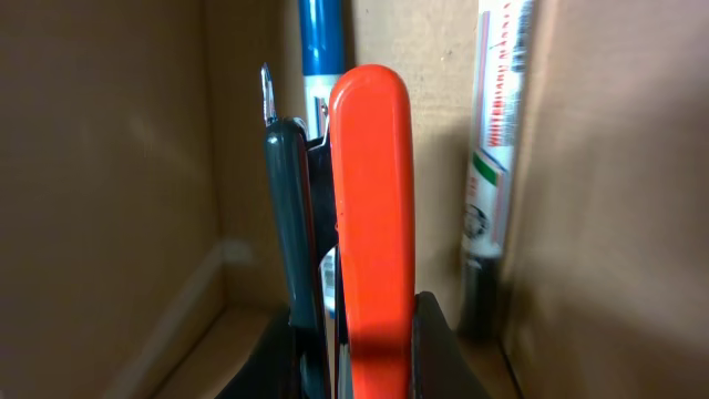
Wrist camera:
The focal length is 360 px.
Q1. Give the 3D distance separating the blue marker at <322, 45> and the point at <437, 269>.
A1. 10.2 cm.

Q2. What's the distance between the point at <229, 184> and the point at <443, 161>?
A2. 9.2 cm.

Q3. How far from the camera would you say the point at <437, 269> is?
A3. 15.7 cm.

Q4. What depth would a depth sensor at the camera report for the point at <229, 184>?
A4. 15.8 cm.

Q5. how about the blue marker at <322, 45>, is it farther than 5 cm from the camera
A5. Yes.

